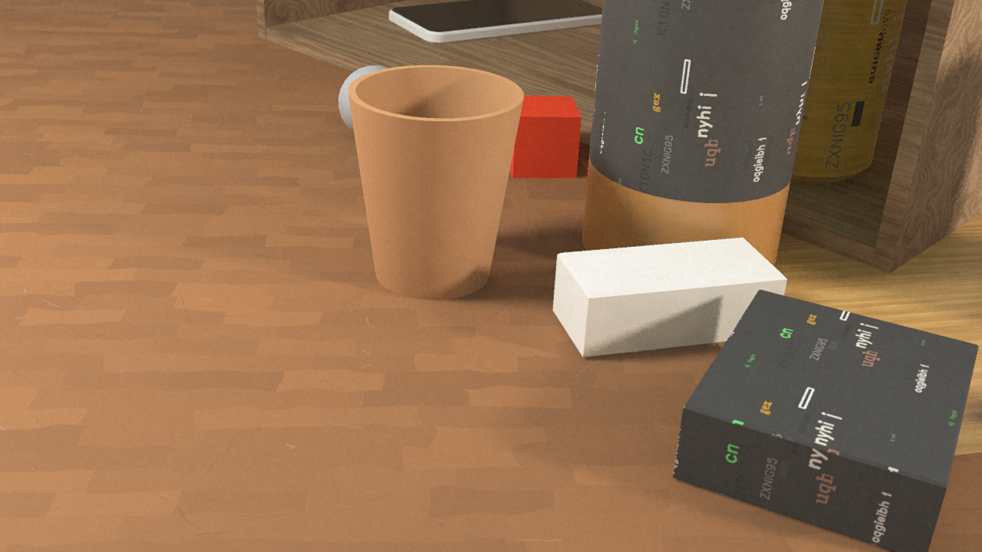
The maximum extent of the cup is roughly 10cm.
As for the cup and the phone, the farther away is the phone.
The box seen at 830,420 has a depth from the camera of 33cm.
